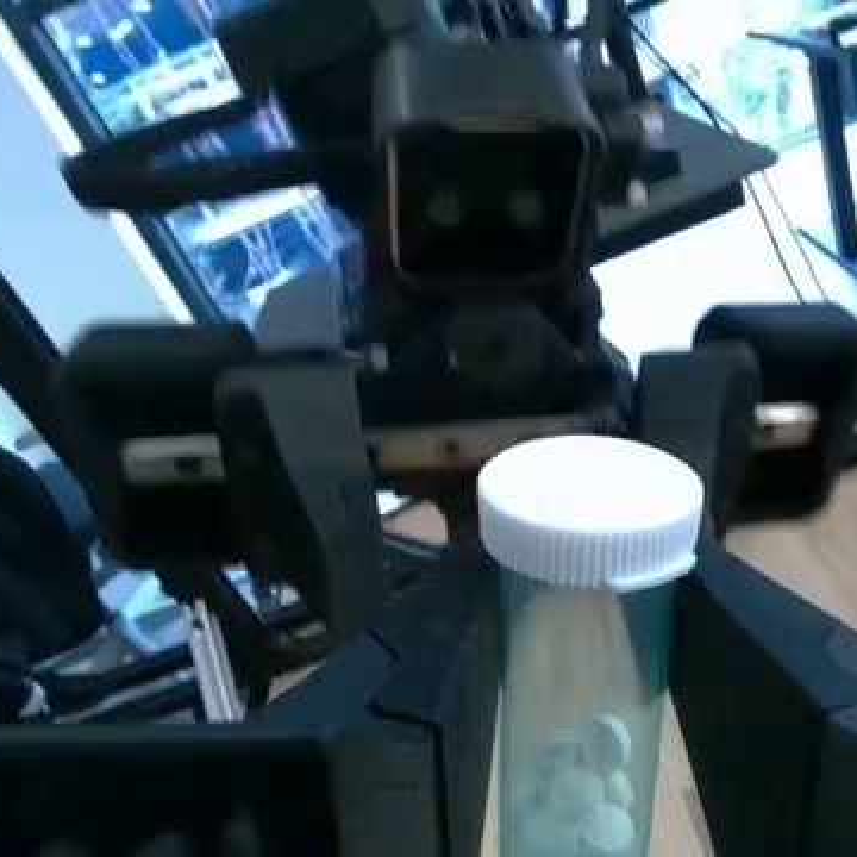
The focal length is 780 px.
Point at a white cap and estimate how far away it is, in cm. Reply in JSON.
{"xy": [589, 501], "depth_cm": 9.2}
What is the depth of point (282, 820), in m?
0.036
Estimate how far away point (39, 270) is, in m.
2.840
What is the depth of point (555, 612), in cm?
8.9
